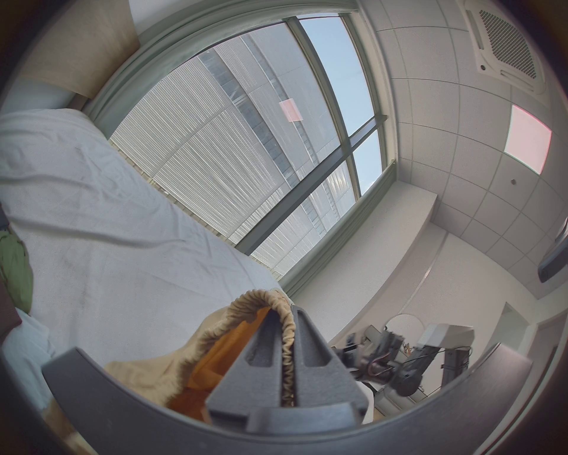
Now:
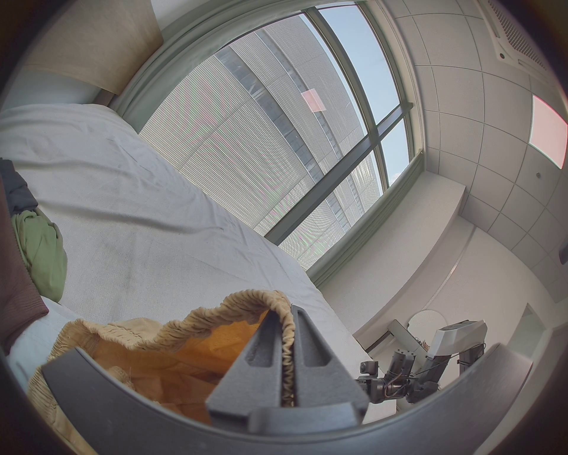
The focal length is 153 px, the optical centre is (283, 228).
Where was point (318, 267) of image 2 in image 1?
[292, 276]
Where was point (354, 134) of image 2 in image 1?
[331, 144]
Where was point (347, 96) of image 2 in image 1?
[326, 106]
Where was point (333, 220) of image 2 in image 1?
[310, 227]
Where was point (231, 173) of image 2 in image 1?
[203, 179]
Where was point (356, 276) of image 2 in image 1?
[331, 284]
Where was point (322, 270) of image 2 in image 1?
[296, 278]
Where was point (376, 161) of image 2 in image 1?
[349, 171]
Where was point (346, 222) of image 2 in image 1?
[323, 229]
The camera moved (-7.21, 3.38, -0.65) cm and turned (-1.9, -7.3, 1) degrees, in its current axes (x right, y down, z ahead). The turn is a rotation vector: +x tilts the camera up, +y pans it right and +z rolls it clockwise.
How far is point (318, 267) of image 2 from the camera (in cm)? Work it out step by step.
Same point in image 1: (292, 276)
Lens distortion: small
Without the rotation = (292, 276) rotated by (1.9, 7.3, -1) degrees = (312, 271)
Disparity in x = 312 - 318 = -6 px, too small to triangulate
Estimated depth: about 180.3 cm
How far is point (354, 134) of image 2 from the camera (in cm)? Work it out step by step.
Same point in image 1: (331, 144)
Lens distortion: too large to triangulate
Estimated depth: about 138.7 cm
